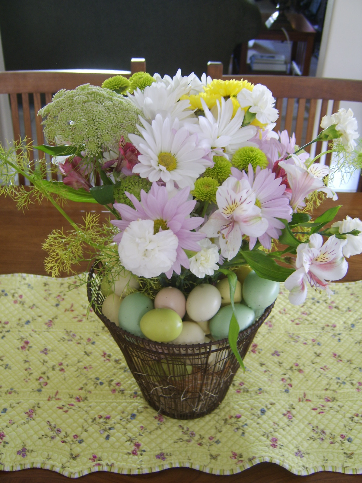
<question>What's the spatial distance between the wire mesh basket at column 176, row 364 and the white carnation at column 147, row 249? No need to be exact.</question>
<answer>0.19 m</answer>
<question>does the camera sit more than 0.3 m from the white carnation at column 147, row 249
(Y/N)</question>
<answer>Y</answer>
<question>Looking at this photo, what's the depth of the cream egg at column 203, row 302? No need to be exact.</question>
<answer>0.82 m</answer>
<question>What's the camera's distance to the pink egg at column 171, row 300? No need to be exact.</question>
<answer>0.83 m</answer>
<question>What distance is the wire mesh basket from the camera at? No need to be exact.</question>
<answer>0.82 m</answer>
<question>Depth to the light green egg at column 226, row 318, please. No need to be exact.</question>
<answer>0.82 m</answer>
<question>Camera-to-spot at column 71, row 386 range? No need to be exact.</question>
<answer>0.95 m</answer>
